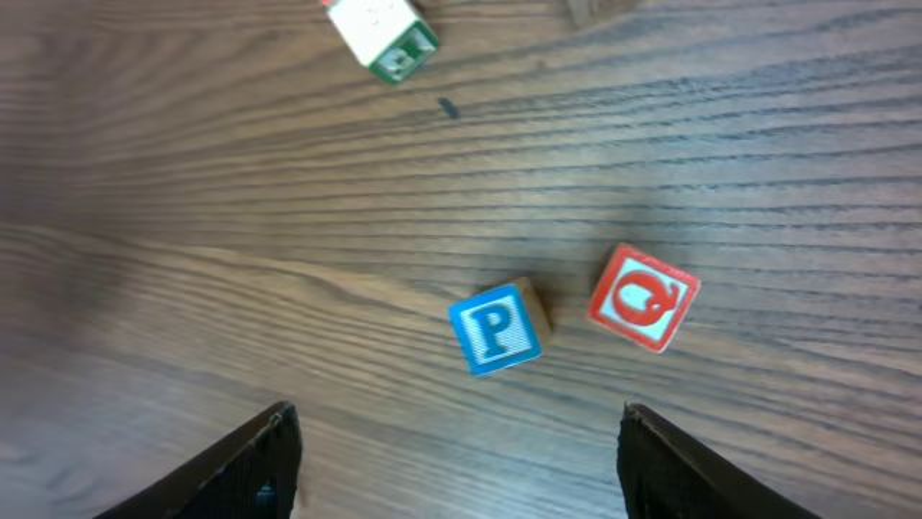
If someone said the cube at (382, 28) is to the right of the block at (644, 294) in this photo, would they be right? no
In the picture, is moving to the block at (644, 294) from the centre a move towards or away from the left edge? away from
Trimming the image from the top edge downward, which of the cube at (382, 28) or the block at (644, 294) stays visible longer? the block
